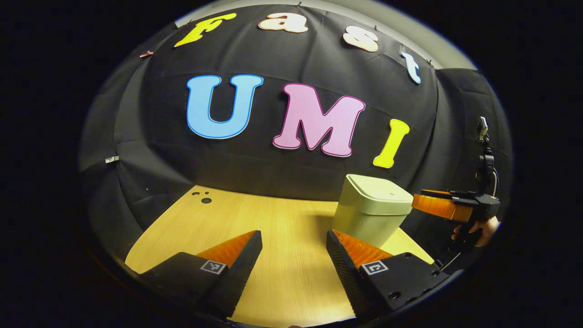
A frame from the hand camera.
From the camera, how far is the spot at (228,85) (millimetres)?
436 mm
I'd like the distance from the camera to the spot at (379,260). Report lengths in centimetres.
6.7 cm
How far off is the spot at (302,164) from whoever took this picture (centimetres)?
62.4 cm
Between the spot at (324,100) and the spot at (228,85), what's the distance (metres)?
0.383 m
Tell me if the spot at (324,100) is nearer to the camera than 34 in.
Yes
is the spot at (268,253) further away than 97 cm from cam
No
